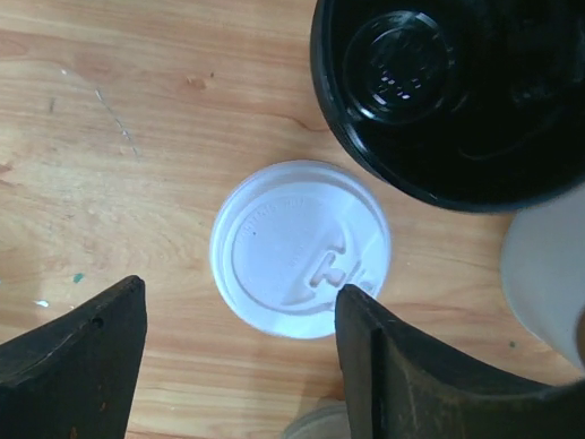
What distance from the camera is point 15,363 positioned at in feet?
0.258

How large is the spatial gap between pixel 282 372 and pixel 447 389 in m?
0.210

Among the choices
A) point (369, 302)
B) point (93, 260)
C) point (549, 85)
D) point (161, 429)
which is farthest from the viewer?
point (161, 429)

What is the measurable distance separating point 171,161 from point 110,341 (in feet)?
0.468

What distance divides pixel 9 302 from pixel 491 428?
26.3 centimetres

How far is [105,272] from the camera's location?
0.247 metres

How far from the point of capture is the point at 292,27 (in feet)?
0.752

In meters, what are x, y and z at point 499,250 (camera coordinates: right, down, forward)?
(0.106, 0.016, 0.258)

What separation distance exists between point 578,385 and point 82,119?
237 mm

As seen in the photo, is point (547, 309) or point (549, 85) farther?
point (547, 309)

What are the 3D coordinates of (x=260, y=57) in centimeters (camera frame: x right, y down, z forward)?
(-1.5, -7.7, 23.1)

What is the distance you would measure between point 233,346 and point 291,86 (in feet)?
0.455

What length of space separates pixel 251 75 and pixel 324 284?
10.8cm

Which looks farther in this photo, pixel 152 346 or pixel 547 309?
pixel 152 346

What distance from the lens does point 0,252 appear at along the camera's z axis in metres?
0.242

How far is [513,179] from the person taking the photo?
13.9cm

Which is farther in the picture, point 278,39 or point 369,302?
point 278,39

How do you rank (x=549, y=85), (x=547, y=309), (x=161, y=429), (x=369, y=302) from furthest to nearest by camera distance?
(x=161, y=429) > (x=547, y=309) > (x=549, y=85) > (x=369, y=302)

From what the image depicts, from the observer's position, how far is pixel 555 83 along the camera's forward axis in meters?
0.163

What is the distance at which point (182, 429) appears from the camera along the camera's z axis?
0.882 ft

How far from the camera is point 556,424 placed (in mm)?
43

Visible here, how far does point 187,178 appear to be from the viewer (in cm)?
24.0

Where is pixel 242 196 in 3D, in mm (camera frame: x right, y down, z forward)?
(-25, -11, 237)
